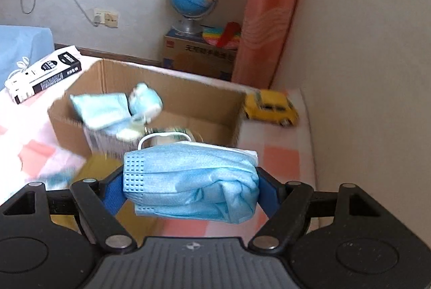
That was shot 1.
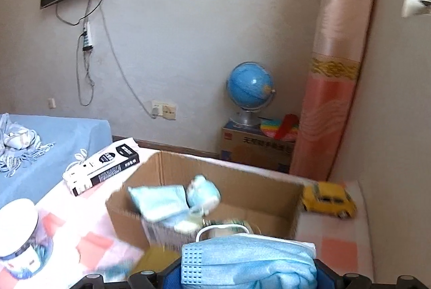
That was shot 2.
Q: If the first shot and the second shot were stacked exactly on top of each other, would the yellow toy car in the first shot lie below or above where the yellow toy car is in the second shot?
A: above
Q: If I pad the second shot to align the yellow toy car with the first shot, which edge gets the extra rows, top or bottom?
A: bottom
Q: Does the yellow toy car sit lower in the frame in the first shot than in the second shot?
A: no
